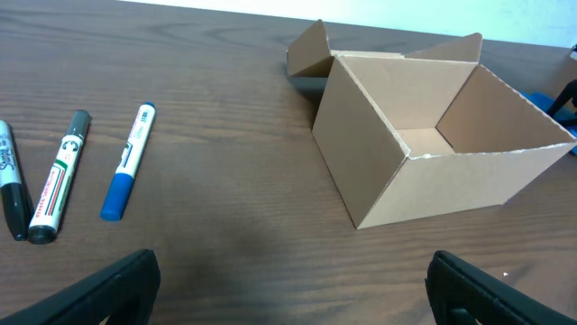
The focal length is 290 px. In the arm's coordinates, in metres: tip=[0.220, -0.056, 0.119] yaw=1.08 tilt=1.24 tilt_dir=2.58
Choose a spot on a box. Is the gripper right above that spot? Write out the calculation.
Box: at (435, 140)
Spot straight below the gripper: below the image
Offset right in the image: about 0.221 m
Offset up in the image: about 0.250 m
Image right, in the arm's axes = (cos(yaw), sin(yaw)) = (cos(1.08), sin(1.08)) = (0.471, 0.882)
Image up, in the arm's axes = (-sin(yaw), cos(yaw)) = (-0.882, 0.471)
Move = offset right * image right + offset up * image up = 0.221 * (0.471, 0.882) + 0.250 * (-0.882, 0.471) = (-0.116, 0.313) m
Target = tip + move = (0.220, -0.056) + (-0.116, 0.313) = (0.104, 0.257) m
Length of the move = sqrt((-0.116)^2 + 0.313^2) = 0.334 m
Lined up (within 0.02 m)? 0.334 >= 0.02, so no
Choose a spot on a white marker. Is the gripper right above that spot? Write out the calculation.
White marker: at (123, 180)
Spot straight below the gripper: below the image
Offset right in the image: about -0.118 m
Offset up in the image: about 0.116 m
Image right, in the arm's axes = (cos(yaw), sin(yaw)) = (cos(1.08), sin(1.08)) = (0.471, 0.882)
Image up, in the arm's axes = (-sin(yaw), cos(yaw)) = (-0.882, 0.471)
Move = offset right * image right + offset up * image up = -0.118 * (0.471, 0.882) + 0.116 * (-0.882, 0.471) = (-0.158, -0.049) m
Target = tip + move = (0.220, -0.056) + (-0.158, -0.049) = (0.062, -0.105) m
Length of the move = sqrt((-0.158)^2 + (-0.049)^2) = 0.165 m
Lined up (within 0.02 m)? 0.165 >= 0.02, so no
